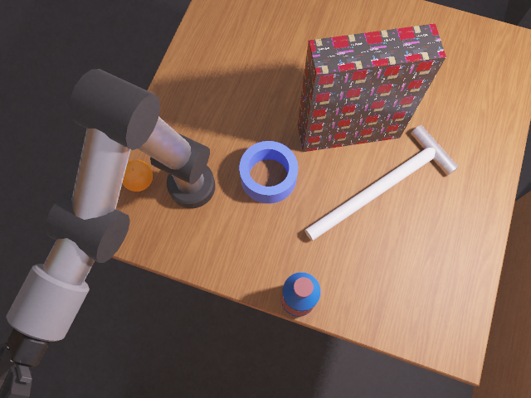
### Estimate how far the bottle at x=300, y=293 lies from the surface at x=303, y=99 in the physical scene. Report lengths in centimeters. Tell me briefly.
34.5 centimetres

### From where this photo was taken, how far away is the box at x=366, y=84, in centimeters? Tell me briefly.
I'd estimate 78.6 centimetres.

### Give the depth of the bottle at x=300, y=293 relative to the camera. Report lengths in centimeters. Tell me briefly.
I'd estimate 76.8 centimetres.

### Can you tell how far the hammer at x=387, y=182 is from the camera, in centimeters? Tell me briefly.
About 94.5 centimetres.

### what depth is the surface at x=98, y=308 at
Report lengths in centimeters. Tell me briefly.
Roughly 176.2 centimetres.

